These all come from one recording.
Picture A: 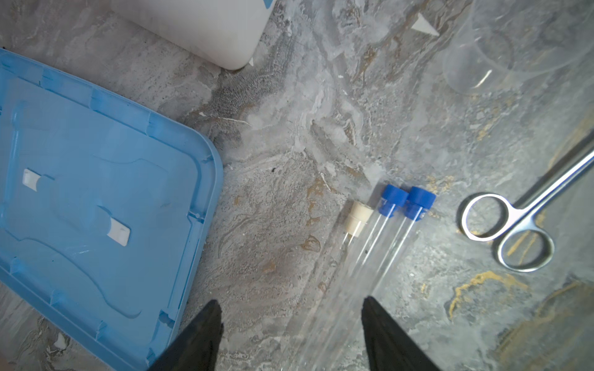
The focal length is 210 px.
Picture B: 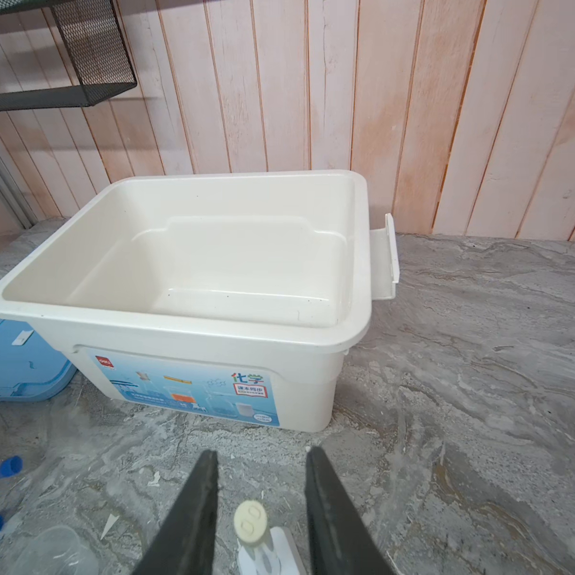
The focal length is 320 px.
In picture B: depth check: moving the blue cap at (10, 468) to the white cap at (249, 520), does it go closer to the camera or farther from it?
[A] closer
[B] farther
[A] closer
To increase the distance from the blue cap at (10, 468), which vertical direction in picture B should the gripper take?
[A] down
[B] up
[B] up
